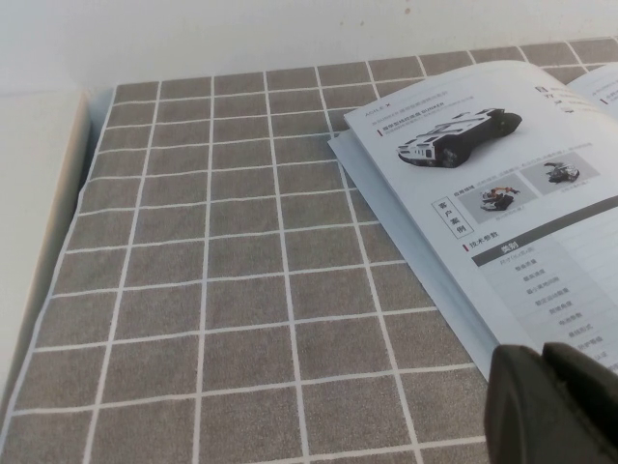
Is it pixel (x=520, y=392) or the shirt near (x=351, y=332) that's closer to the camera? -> I can't spot any shirt.
Point to a pale raised ledge. -> (x=30, y=223)
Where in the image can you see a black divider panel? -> I can't find the black divider panel in this picture.
Find the book. Give the pixel, then the depth in meters. -> (x=502, y=173), 0.387 m
